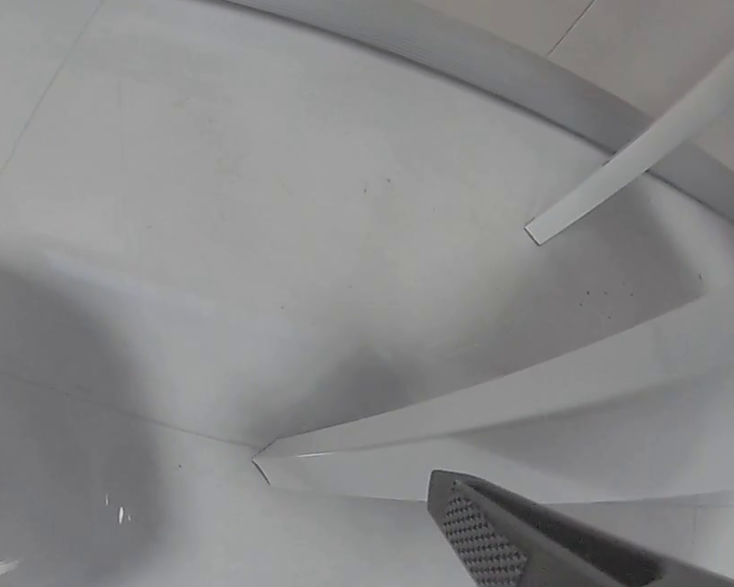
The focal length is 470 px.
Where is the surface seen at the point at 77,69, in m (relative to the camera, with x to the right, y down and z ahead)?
(-0.272, -0.223, 0.365)

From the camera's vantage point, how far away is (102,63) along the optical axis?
0.378 meters

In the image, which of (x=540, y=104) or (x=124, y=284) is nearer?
(x=124, y=284)

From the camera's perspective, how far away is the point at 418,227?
0.459 meters

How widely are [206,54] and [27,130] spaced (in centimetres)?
20.6

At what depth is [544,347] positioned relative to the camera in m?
0.474

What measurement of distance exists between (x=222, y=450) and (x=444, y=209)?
0.311 meters

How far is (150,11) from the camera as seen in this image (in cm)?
42.7

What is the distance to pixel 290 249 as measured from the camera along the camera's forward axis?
0.394 meters

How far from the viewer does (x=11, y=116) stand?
320 millimetres

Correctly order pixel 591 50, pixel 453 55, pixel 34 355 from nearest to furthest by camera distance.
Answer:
pixel 34 355 → pixel 591 50 → pixel 453 55

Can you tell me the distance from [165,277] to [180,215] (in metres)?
0.058

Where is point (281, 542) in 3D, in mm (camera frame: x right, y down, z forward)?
(-51, 178, 315)

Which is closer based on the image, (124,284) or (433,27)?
(124,284)

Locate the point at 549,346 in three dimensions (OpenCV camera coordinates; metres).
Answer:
(0.182, 0.053, 0.477)

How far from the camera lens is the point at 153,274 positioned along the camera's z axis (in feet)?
1.101

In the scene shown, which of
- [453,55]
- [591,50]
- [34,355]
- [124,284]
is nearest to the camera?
[34,355]

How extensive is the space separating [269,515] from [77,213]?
27.8 cm

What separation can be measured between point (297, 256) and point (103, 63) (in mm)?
278

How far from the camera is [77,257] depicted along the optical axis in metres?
0.312

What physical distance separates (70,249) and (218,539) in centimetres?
24.6

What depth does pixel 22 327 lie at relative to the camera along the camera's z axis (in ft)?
0.910

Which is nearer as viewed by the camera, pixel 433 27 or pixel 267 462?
pixel 267 462
